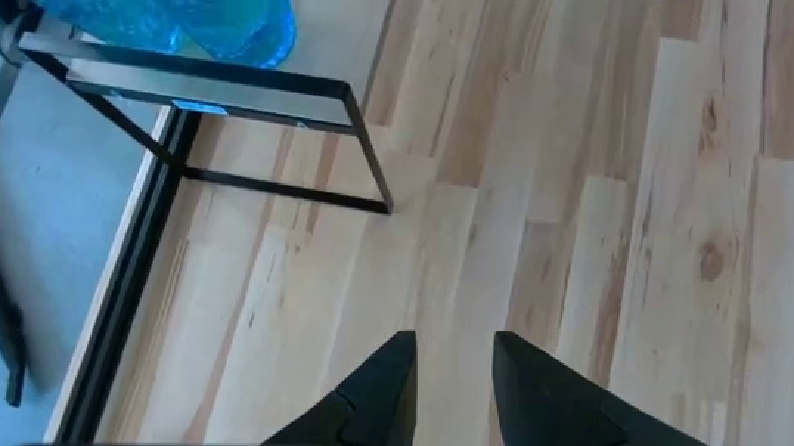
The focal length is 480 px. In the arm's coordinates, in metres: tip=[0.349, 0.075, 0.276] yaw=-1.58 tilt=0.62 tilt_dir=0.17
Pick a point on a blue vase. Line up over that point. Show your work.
Blue vase: at (242, 30)
Going straight down, the gripper lands at: (476, 385)
Offset right in the image ~ -0.117 m
Offset up in the image ~ 0.182 m
Image right, in the arm's axes = (cos(yaw), sin(yaw)) = (cos(-1.58), sin(-1.58)) = (-0.009, -1.000)
Image up, in the arm's axes = (-sin(yaw), cos(yaw)) = (1.000, -0.009)
Move = offset right * image right + offset up * image up = -0.117 * (-0.009, -1.000) + 0.182 * (1.000, -0.009) = (0.183, 0.115) m
Target = tip + move = (0.349, 0.075) + (0.183, 0.115) = (0.532, 0.190) m
Distance to move = sqrt(0.183**2 + 0.115**2) = 0.216 m
Already lined up (within 0.02 m)? 0.216 >= 0.02, so no
